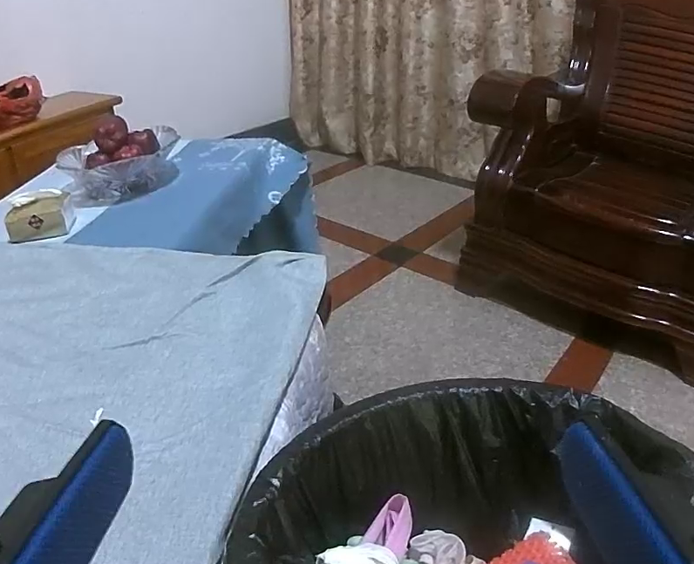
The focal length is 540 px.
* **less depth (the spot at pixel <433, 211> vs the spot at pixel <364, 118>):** The spot at pixel <433, 211>
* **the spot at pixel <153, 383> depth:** 513 millimeters
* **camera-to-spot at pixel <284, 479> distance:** 379 millimeters
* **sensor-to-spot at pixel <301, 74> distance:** 2682 millimeters
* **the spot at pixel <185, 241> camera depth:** 817 millimeters
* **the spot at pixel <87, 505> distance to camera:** 89 millimeters
